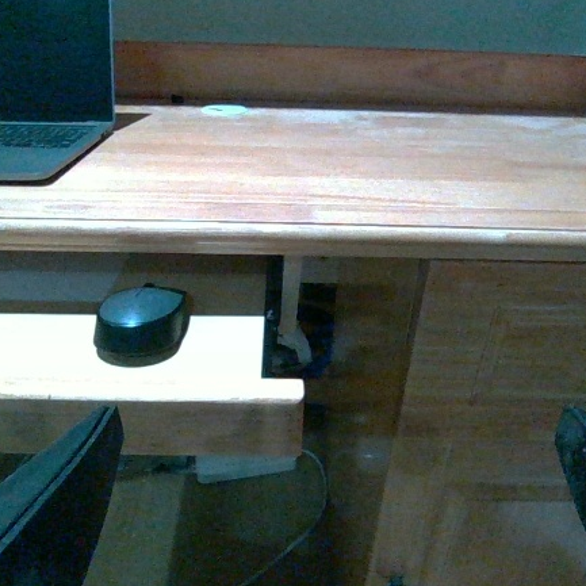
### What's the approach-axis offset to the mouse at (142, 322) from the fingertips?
about 9.0 in

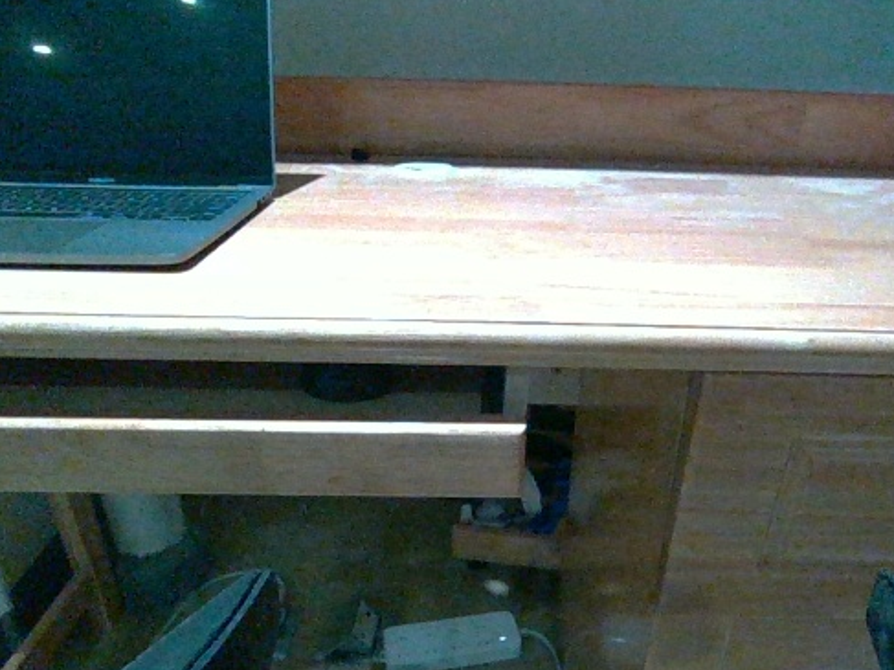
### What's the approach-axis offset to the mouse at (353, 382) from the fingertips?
about 10.9 in

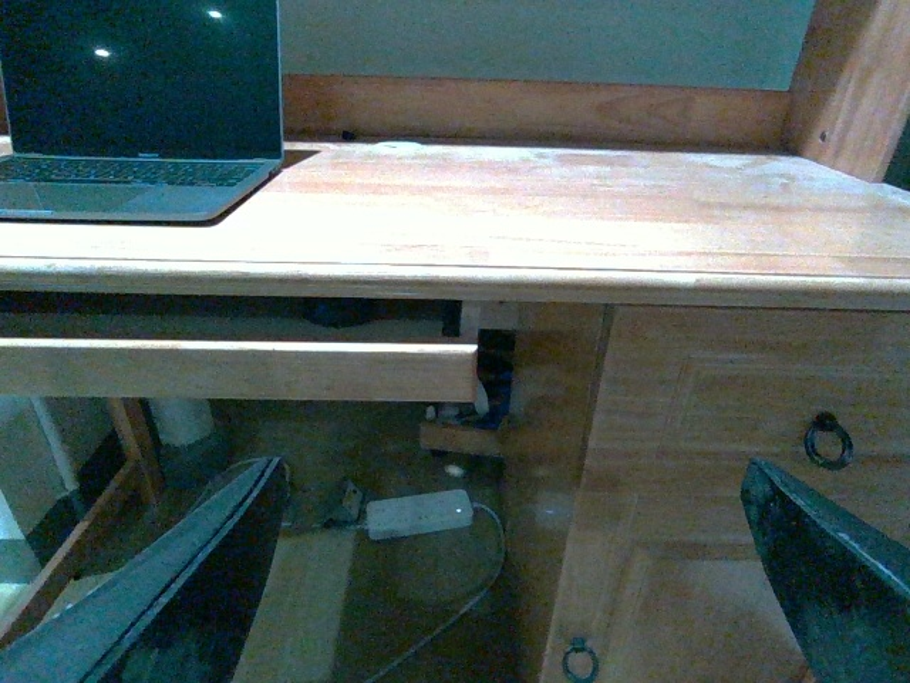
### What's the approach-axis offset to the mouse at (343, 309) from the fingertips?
about 10.9 in

